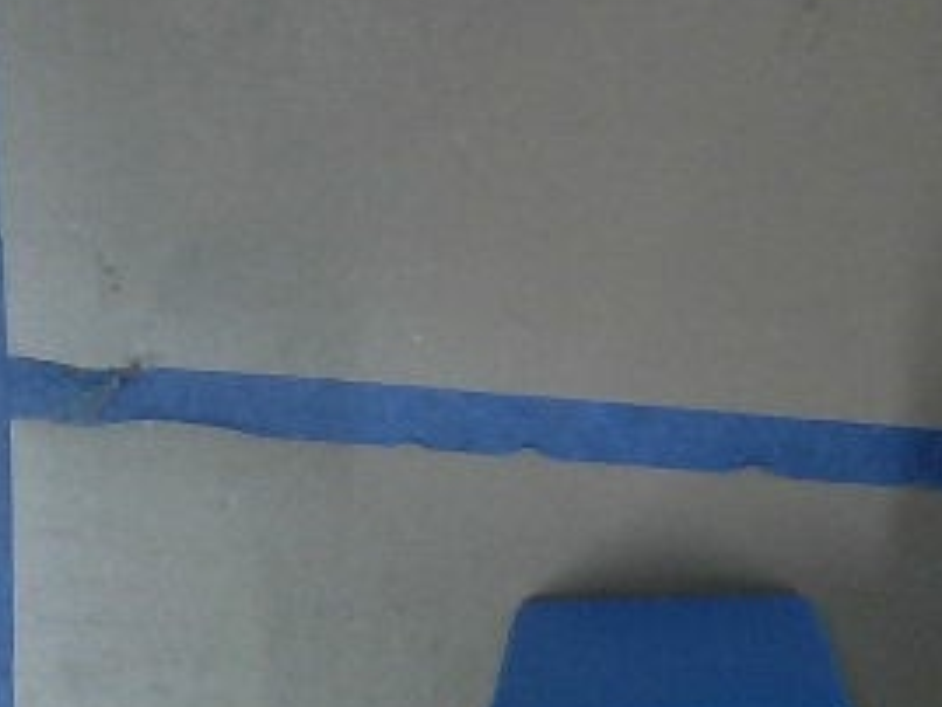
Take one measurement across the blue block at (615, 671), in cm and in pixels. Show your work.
Actual size ≈ 4.8 cm
Edge pixels: (497, 679), (833, 658)
Apparent size = √((833 − 497)² + (679 − 658)²) = 337 px
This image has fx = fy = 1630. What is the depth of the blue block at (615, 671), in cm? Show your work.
Distance = focal length × actual size / apparent size = 1630 × 4.8 / 337 = 23.2 cm
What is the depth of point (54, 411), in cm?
25.2
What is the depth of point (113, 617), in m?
0.262
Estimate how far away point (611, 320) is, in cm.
24.7
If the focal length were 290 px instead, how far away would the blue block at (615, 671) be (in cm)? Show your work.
Distance = focal length × actual size / apparent size = 290 × 4.8 / 337 = 4.1 cm
